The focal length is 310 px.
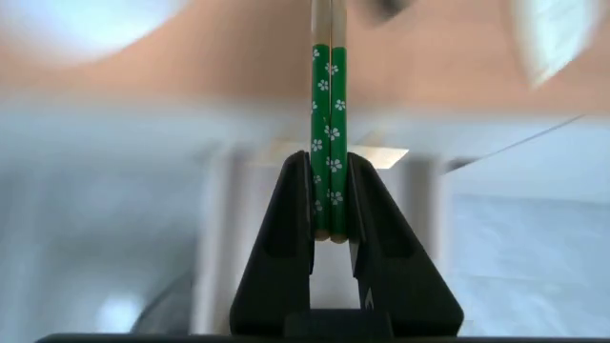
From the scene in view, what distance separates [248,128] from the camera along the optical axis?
331mm

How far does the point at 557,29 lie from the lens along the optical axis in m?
0.202

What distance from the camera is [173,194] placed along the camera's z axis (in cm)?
100.7

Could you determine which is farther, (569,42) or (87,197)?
(87,197)

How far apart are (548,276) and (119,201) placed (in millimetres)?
1314

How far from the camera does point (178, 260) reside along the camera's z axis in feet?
3.192

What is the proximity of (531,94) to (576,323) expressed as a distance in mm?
973

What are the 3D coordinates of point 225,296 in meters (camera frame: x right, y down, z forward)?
(-0.128, 0.207, 0.511)

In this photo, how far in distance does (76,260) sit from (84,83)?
40.87 inches

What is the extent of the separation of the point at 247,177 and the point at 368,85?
1.349 ft

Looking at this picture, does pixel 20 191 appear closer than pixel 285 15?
No

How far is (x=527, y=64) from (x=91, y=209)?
1.215 meters

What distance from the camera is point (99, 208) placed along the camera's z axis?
1037 millimetres

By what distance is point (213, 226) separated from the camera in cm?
45.9

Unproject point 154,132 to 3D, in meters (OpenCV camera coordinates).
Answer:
(-0.181, -0.047, 0.381)

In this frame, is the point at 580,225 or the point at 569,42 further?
the point at 580,225

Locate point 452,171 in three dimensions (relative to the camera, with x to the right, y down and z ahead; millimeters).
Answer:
(250, 0, 521)

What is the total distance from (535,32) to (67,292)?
1.313 metres

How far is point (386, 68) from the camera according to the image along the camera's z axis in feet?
0.705

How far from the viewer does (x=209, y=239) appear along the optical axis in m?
0.455

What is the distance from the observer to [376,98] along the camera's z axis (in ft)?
0.698
